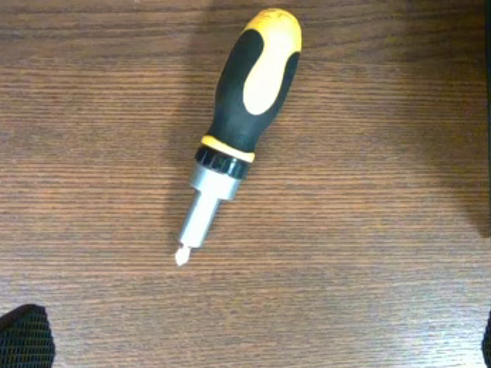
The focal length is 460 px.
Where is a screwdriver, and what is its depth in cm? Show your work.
Location: (262, 62)
Edges: (177, 263), (284, 12)
Span in pixels = √((284 − 177)² + (263 − 12)²) = 273 px
Real span ≈ 12.0 cm
Depth = focal length × real span / span in pixels = 460 × 12.0 / 273 = 20.2 cm
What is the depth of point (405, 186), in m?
0.227
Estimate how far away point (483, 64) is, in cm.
23.2
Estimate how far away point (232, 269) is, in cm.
21.7
